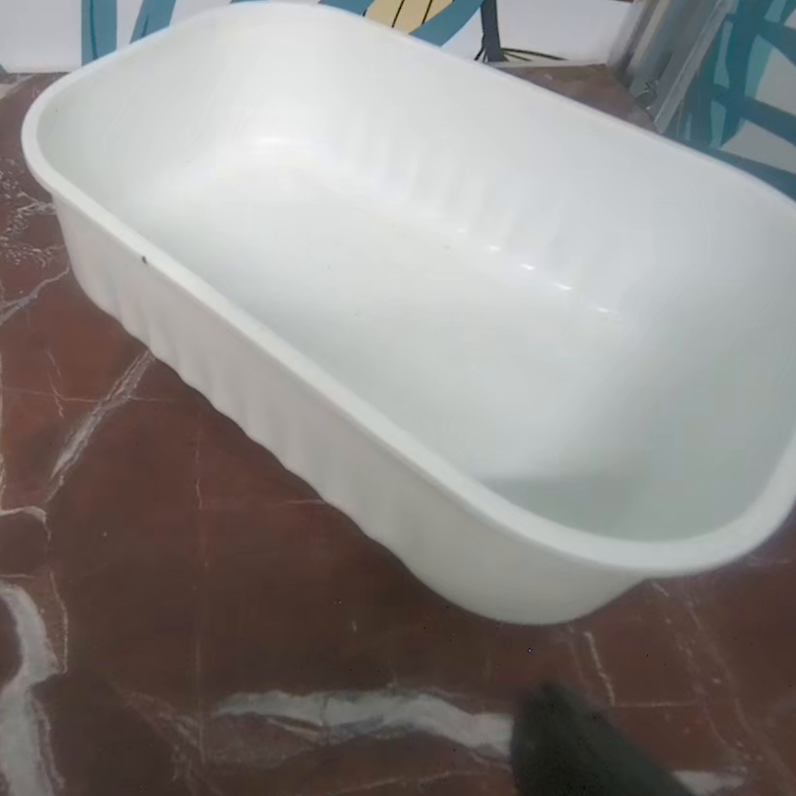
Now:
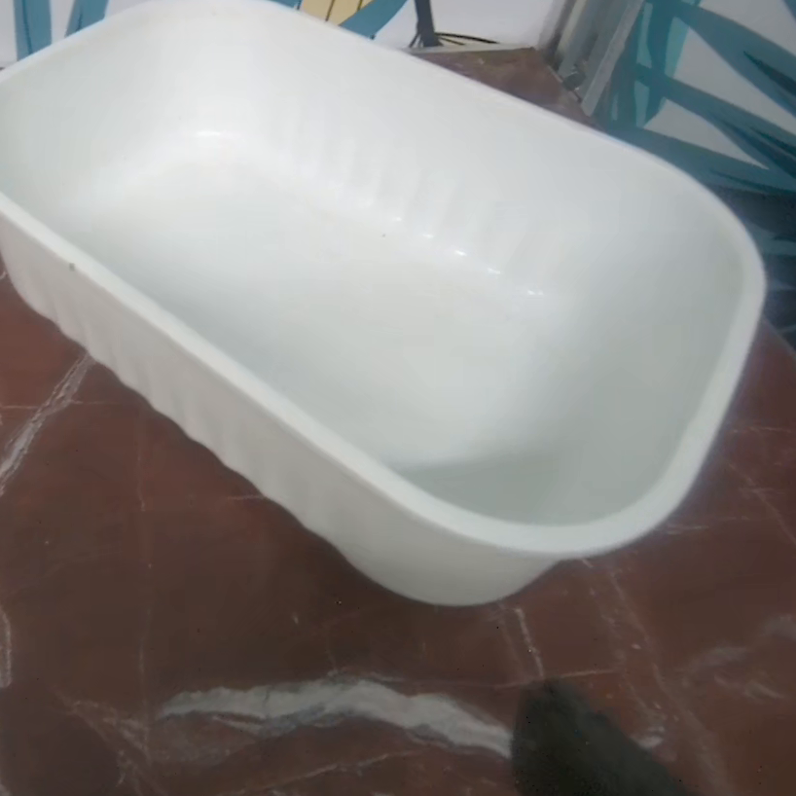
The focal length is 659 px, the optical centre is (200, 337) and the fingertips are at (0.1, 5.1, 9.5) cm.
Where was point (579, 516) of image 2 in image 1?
[668, 533]
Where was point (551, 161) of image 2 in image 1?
[630, 176]
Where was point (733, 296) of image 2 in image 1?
out of view
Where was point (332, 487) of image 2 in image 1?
[401, 491]
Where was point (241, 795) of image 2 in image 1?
out of view
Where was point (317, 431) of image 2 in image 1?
[396, 427]
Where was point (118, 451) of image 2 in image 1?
[177, 448]
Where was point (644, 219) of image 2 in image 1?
[733, 239]
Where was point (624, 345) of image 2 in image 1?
[707, 368]
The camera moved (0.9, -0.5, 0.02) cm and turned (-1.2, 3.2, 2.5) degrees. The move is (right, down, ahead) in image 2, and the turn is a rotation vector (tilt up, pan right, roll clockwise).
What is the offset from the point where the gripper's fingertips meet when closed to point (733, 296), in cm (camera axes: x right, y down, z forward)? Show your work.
Match in image 1: out of view, so can't triangulate
Estimated depth ≈ 18.6 cm
Right of the camera = (x - centre x) · depth / focal length = (733 - 200) · 18.6 / 659 = 15.0 cm
Down from the camera = (y - centre y) · depth / focal length = (296 - 337) · 18.6 / 659 = -1.2 cm
Offset = (right, down, depth) - fingertips = (15.0, -1.2, 18.6) - (0.1, 5.1, 9.5) = (14.9, -6.3, 9.1) cm
Between the fingers? no
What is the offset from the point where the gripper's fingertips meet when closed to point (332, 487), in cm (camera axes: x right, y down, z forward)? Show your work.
Match in image 1: (401, 491)
Lens distortion: small
With the camera's turn undone = (401, 491) rotated by (1.2, -3.2, -2.5) degrees = (367, 466)
Parallax in x = 367 - 332 = 35 px
Pixels from centre = 367 - 200 = 167 px
Depth = (focal length · move right - pixels from centre · move ahead) / parallax = (659 · 0.9 - 167 · 0.02) / 35 = (593.1 - 3.34) / 35 = 589.76 / 35 = 16.9 cm
Right of the camera ≈ 3.4 cm
Down from the camera ≈ 3.6 cm
Offset = (right, down, depth) - fingertips = (3.4, 3.6, 16.9) - (0.1, 5.1, 9.5) = (3.3, -1.5, 7.4) cm
Between the fingers? no
